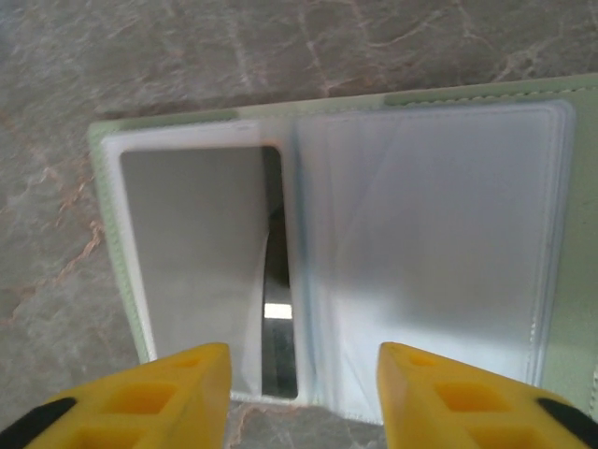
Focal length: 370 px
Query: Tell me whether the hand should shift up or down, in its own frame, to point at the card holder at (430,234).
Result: It's up in the gripper's frame.
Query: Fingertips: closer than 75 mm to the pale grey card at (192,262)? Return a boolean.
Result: true
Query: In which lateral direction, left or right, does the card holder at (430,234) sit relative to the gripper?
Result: Right, no doubt.
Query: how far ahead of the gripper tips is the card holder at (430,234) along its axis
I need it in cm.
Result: 2.3 cm from the fingertips.
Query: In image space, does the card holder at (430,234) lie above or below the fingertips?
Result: In the photo, the card holder at (430,234) is above the fingertips.
